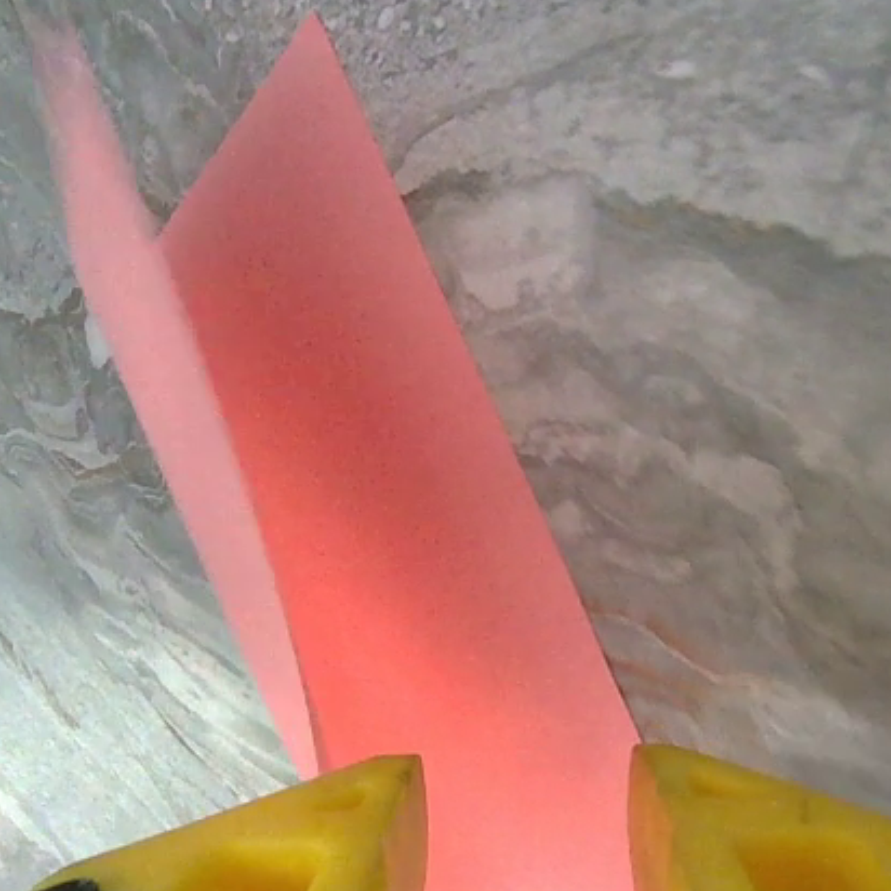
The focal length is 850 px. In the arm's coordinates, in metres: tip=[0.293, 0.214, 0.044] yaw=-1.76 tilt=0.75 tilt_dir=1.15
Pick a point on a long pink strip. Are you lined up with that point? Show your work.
Long pink strip: at (446, 647)
Where the gripper would land if lowered straight down: (677, 681)
Offset right in the image ≈ -0.044 m
Offset up in the image ≈ -0.009 m (measured in the arm's xy plane; from this camera angle, the point appears above the landing spot)
Image right, in the arm's axes = (cos(yaw), sin(yaw)) = (cos(-1.76), sin(-1.76)) = (-0.188, -0.982)
Image up, in the arm's axes = (-sin(yaw), cos(yaw)) = (0.982, -0.188)
Move = offset right · image right + offset up · image up = -0.044 · (-0.188, -0.982) + (-0.009) · (0.982, -0.188) = (-0.001, 0.045) m
New position = tip + move = (0.293, 0.214) + (-0.001, 0.045) = (0.292, 0.259) m
Distance to move = √((-0.001)² + 0.045²) = 0.045 m
Lined up (within 0.02 m)? 0.045 ≥ 0.02, so no
